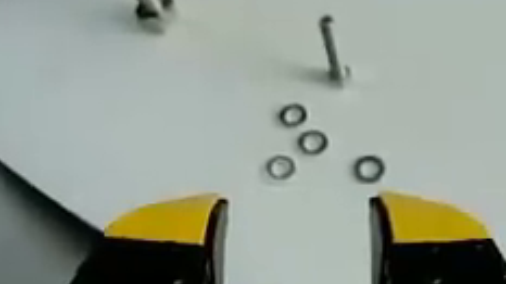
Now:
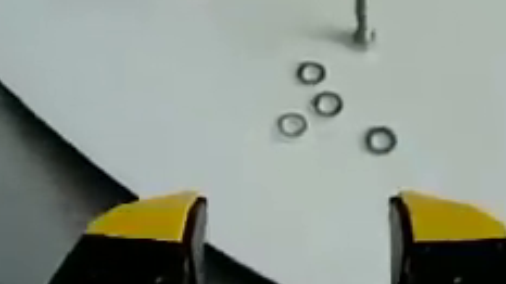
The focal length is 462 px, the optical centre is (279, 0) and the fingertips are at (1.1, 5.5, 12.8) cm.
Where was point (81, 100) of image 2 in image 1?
[80, 172]
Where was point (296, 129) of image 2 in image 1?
[284, 171]
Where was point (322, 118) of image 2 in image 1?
[308, 156]
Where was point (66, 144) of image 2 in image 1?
[71, 216]
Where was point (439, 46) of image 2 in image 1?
[416, 69]
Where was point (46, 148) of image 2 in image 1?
[56, 227]
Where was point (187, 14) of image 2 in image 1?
[168, 76]
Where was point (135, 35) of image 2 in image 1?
[123, 103]
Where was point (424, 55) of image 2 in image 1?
[402, 80]
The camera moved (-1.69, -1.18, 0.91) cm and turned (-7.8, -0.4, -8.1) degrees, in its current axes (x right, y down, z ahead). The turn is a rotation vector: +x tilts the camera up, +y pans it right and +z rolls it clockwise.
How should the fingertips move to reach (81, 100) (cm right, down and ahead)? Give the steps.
Match in image 1: (80, 172)
Lens distortion: too large to triangulate
Depth by eye ≈ 31.0 cm
Right of the camera ≈ -14.5 cm
Down from the camera ≈ 7.3 cm
From the fingertips = (right, down, depth) - fingertips = (-14.5, 7.3, 31.0) - (1.1, 5.5, 12.8) = (-15.6, 1.8, 18.2) cm
Between the fingers? no
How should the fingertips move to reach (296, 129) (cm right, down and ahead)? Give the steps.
Match in image 1: (284, 171)
Lens distortion: small
Corrected for the turn = (284, 171) rotated by (7.8, 0.4, 8.1) degrees = (268, 102)
Disparity in x = 268 - 296 = -28 px
Pixels from centre = 268 - 279 = -11 px
Depth = (focal length * move right - pixels from centre * move ahead) / disparity = (462 * (-1.69) - (-11) * 0.91) / (-28) = (-780.78 - (-10.01)) / (-28) = -770.77 / (-28) = 27.5 cm
Right of the camera ≈ 1.0 cm
Down from the camera ≈ 7.9 cm
From the fingertips = (right, down, depth) - fingertips = (1.0, 7.9, 27.5) - (1.1, 5.5, 12.8) = (-0.1, 2.4, 14.7) cm
Between the fingers? no
